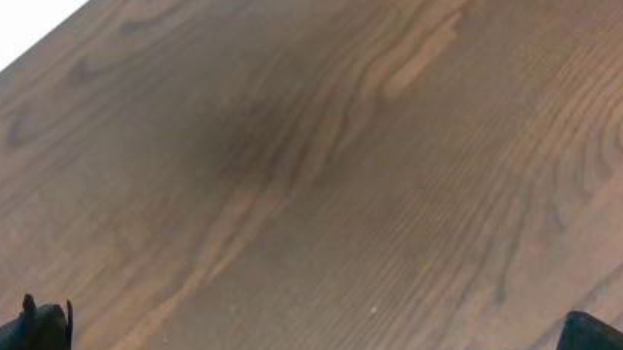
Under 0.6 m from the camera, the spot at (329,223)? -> yes
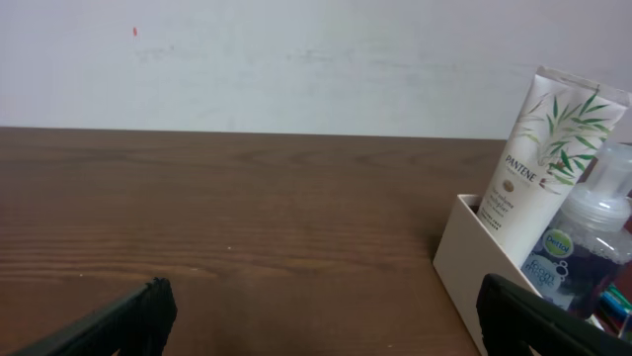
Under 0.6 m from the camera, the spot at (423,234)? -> yes
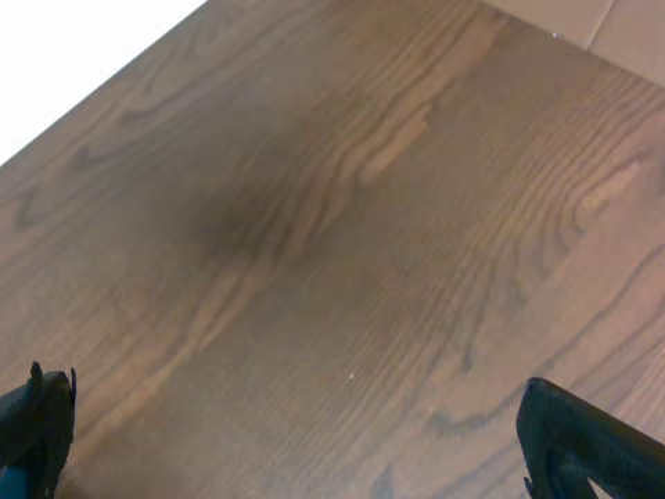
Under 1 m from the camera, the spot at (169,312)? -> yes
